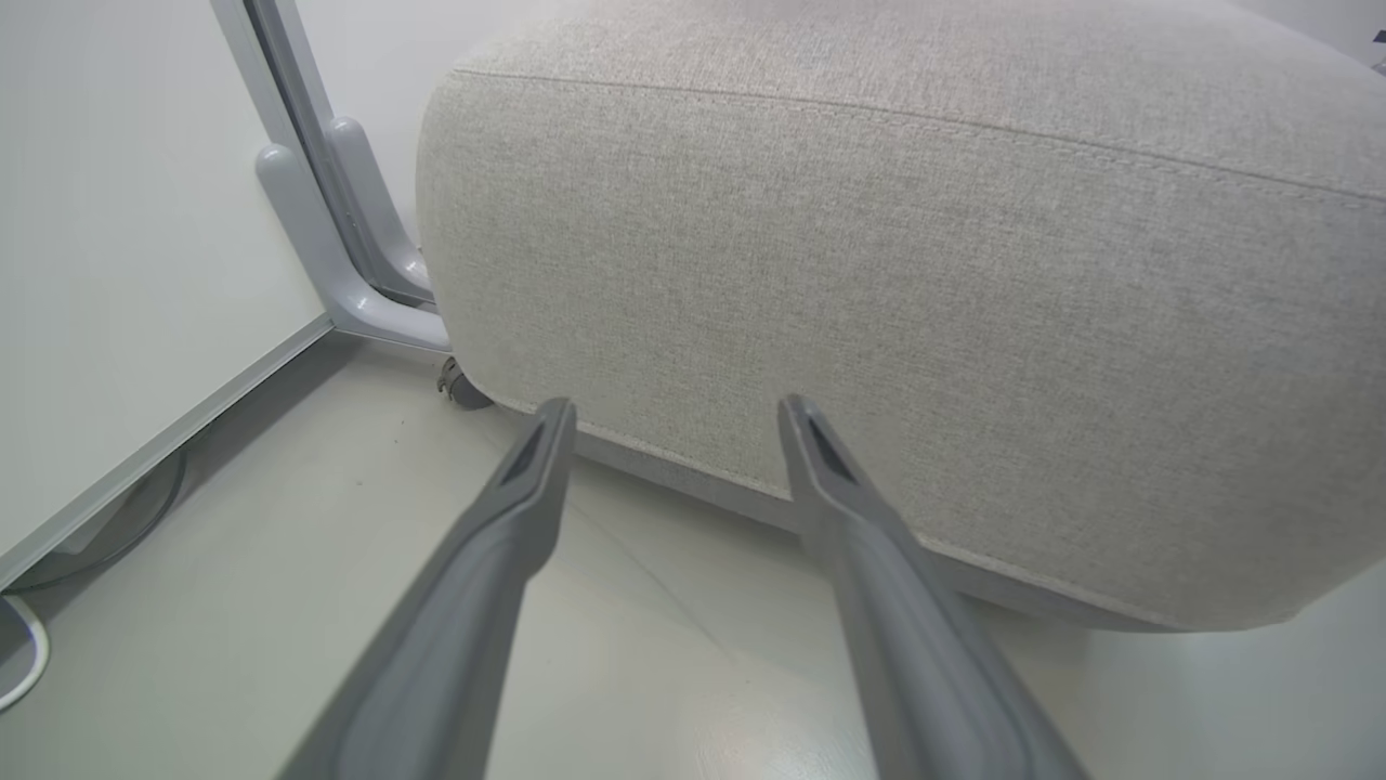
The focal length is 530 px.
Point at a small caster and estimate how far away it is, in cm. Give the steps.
Position in the image: (463, 402)
Edges: (442, 369), (477, 409)
Apparent size = sqrt((477 - 442)^2 + (409 - 369)^2) = 53 px
Physical size: about 5.3 cm
Distance from the camera = focal length * physical size / apparent size = 530 * 5.3 / 53 = 53.0 cm
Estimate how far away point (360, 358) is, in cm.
61.3
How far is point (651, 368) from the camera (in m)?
0.31
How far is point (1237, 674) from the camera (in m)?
0.35
